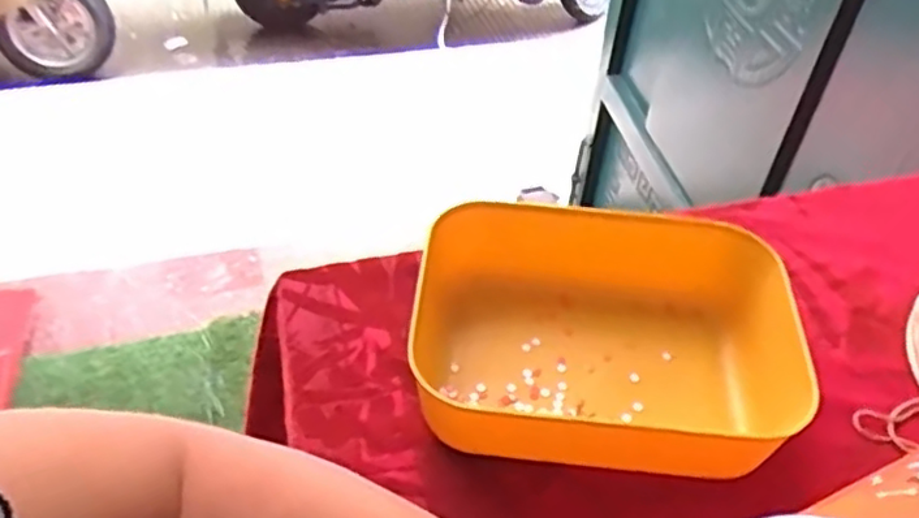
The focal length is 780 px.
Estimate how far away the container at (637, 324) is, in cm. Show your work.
Edges: (408, 324), (813, 365)
Physical span ~ 21.6 cm
Span in pixels = sqrt((813 - 408)**2 + (365 - 324)**2) = 407 px
Depth = focal length * physical span / span in pixels = 780 * 21.6 / 407 = 41.4 cm
